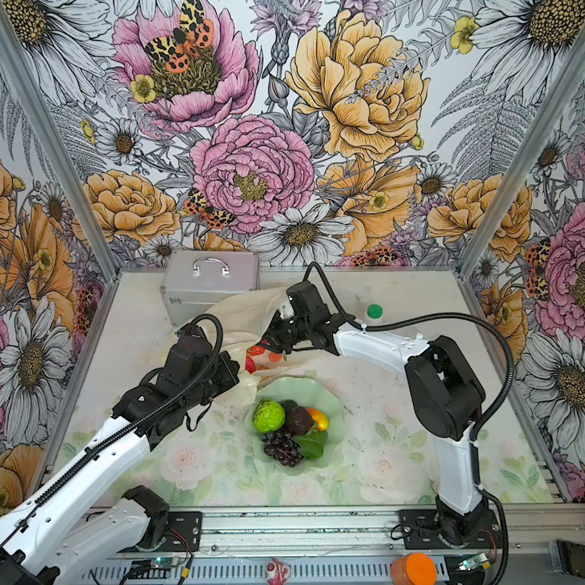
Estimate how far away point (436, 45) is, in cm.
80.3
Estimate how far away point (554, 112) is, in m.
0.87
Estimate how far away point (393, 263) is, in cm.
129.4
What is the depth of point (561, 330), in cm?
87.0
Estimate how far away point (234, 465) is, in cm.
83.7
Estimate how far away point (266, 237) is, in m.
1.19
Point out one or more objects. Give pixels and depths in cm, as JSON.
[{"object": "dark brown fruit", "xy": [300, 420], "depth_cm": 81.0}, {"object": "dark purple grape bunch", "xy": [279, 444], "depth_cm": 79.5}, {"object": "orange round cap", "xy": [416, 568], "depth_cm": 62.7}, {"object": "aluminium frame rail", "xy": [536, 544], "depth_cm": 74.1}, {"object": "black phone device", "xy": [574, 559], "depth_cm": 70.2}, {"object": "red white small object", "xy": [278, 572], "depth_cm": 67.0}]
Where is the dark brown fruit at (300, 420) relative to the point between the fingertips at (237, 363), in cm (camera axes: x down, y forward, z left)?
12.9, 2.4, -13.6
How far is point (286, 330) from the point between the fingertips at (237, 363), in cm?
13.1
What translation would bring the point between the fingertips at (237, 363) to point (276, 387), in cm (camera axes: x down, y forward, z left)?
7.7, 12.2, -8.3
